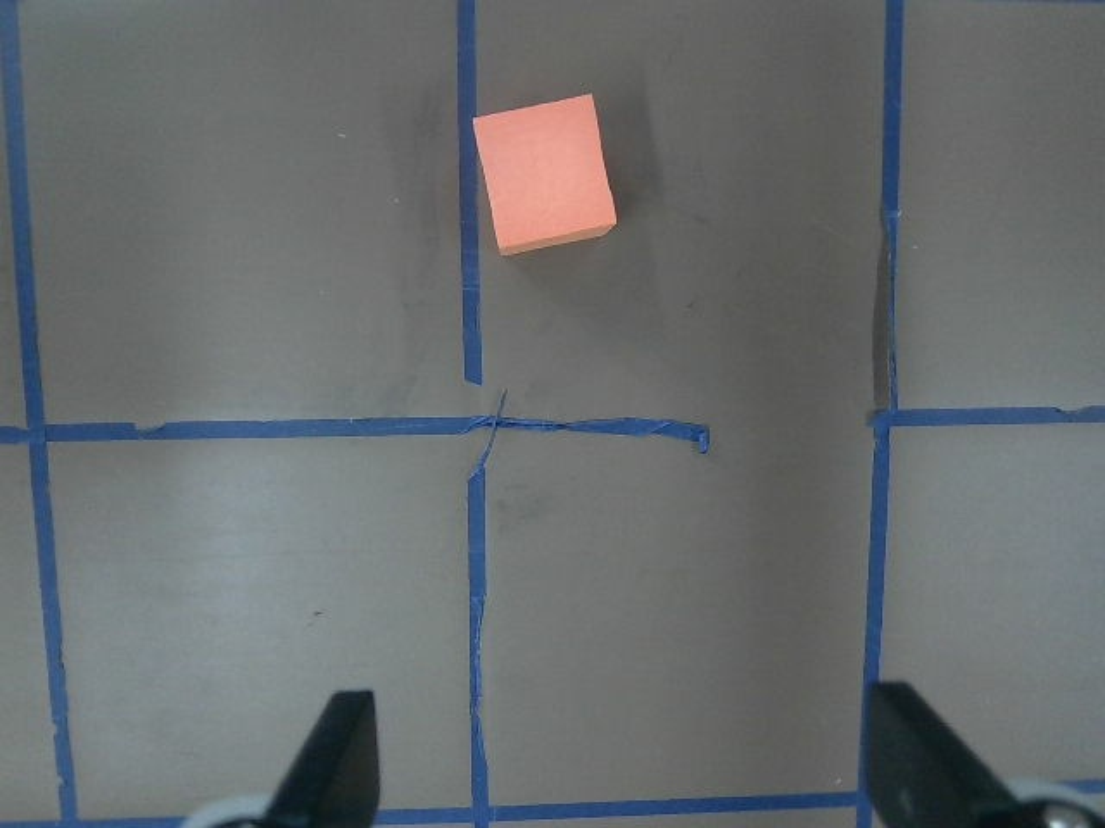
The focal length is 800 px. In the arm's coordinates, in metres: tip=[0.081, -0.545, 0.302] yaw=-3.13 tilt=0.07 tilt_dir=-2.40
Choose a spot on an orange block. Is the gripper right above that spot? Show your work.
Orange block: at (544, 173)
Where the gripper would land: (553, 487)
Offset right in the picture ≈ -0.003 m
Offset up in the picture ≈ 0.163 m
Picture right, in the arm's axes = (cos(yaw), sin(yaw)) = (cos(-3.13), sin(-3.13)) = (-1.000, -0.012)
Picture up, in the arm's axes = (-sin(yaw), cos(yaw)) = (0.012, -1.000)
Move = offset right × picture right + offset up × picture up = -0.003 × (-1.000, -0.012) + 0.163 × (0.012, -1.000) = (0.005, -0.163) m
Goal = tip + move = (0.081, -0.545) + (0.005, -0.163) = (0.086, -0.708) m
Distance to move = √(0.005² + (-0.163)²) = 0.163 m
Lined up (within 0.02 m)? 0.163 ≥ 0.02, so no
